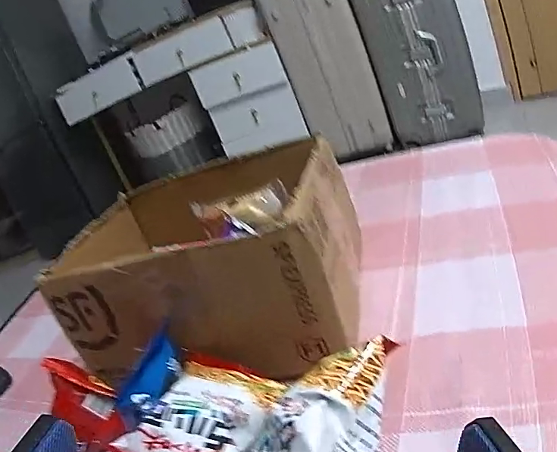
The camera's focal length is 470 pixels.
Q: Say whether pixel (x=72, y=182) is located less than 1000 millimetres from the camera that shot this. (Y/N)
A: N
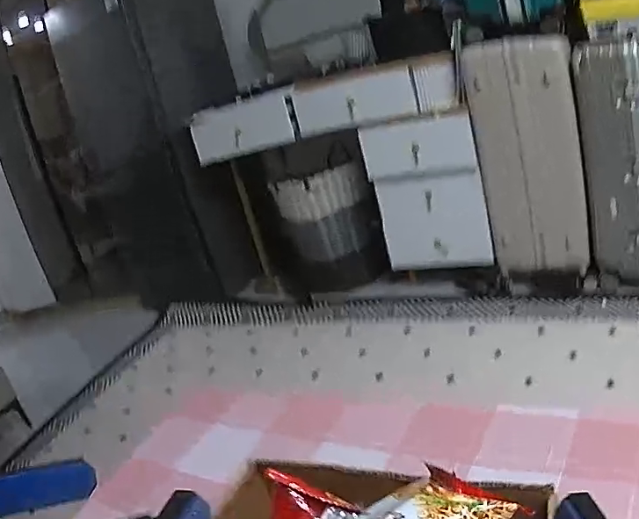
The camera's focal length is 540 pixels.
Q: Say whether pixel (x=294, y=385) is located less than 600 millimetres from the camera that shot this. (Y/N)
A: N
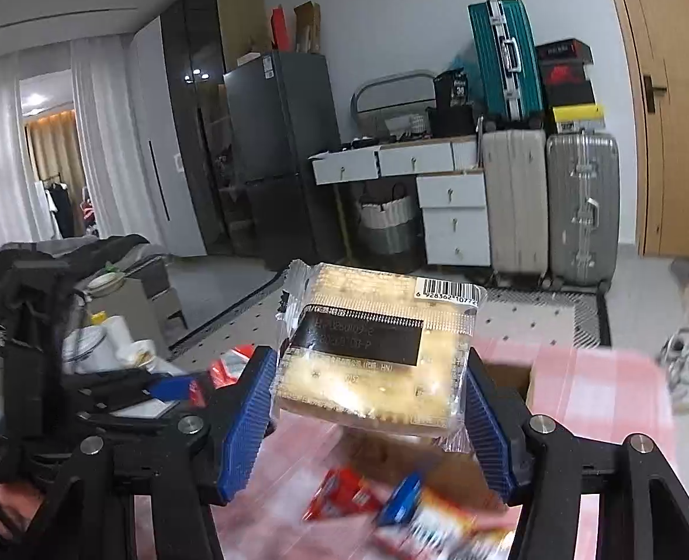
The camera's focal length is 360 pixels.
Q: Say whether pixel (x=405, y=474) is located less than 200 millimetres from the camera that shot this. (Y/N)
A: N
